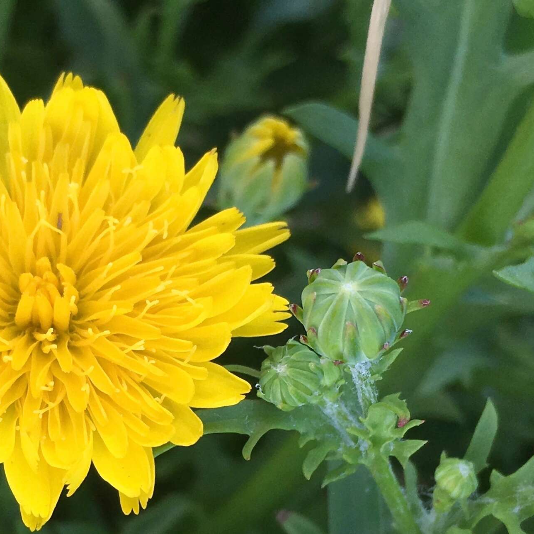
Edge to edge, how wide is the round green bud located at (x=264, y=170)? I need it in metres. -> 0.010 metres
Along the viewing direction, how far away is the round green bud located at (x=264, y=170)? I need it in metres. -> 0.122 metres
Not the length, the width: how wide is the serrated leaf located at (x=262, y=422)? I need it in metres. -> 0.005 metres
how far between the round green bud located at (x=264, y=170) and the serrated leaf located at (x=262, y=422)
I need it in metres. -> 0.032 metres
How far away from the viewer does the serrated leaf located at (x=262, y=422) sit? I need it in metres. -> 0.102 metres
